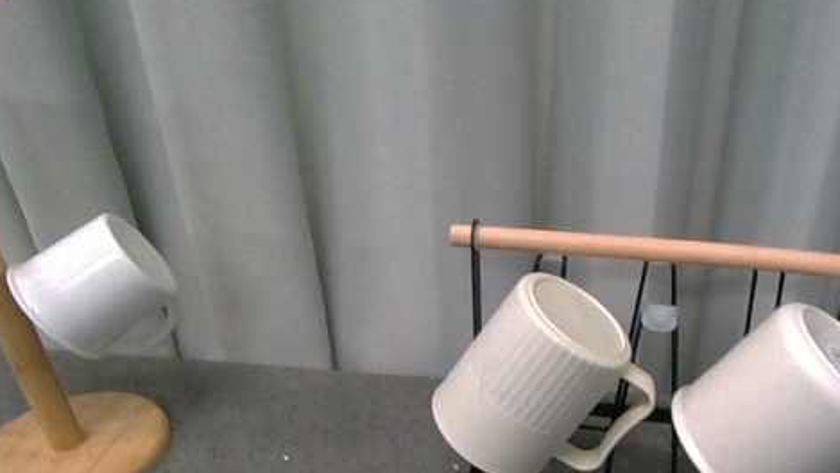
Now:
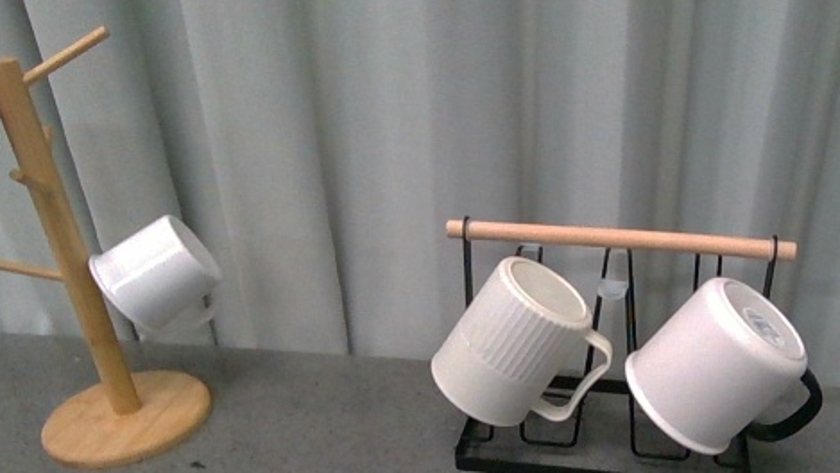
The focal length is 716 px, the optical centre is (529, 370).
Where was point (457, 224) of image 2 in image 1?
[464, 230]
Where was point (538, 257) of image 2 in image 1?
[561, 268]
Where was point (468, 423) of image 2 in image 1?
[475, 469]
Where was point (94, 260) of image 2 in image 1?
[12, 271]
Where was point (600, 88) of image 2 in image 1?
[638, 60]
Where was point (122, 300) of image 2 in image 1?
[49, 320]
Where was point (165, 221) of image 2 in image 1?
[102, 222]
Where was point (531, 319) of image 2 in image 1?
[559, 357]
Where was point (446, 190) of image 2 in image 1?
[448, 187]
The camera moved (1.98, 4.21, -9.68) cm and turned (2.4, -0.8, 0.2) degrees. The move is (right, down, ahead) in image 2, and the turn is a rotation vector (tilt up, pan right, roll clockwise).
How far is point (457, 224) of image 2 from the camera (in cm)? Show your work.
Same point in image 1: (464, 230)
Lens distortion: small
Corrected for the turn = (464, 230) rotated by (-2.4, 0.8, -0.2) degrees = (474, 261)
Parallax in y = 261 − 224 = 37 px
Pixels from centre = 261 − 370 = -109 px
Depth = (focal length × move down − pixels from centre × move ahead) ÷ parallax = (716 × 4.21 − (-109) × (-9.68)) ÷ 37 = (3014.36 − 1055.12) ÷ 37 = 1959.24 ÷ 37 = 53.0 cm
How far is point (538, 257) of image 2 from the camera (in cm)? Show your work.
Same point in image 1: (561, 268)
Lens distortion: small
Corrected for the turn = (561, 268) rotated by (-2.4, 0.8, -0.2) degrees = (571, 298)
Parallax in y = 298 − 257 = 41 px
Pixels from centre = 298 − 370 = -72 px
Depth = (focal length × move down − pixels from centre × move ahead) ÷ parallax = (716 × 4.21 − (-72) × (-9.68)) ÷ 41 = (3014.36 − 696.96) ÷ 41 = 2317.4 ÷ 41 = 56.5 cm
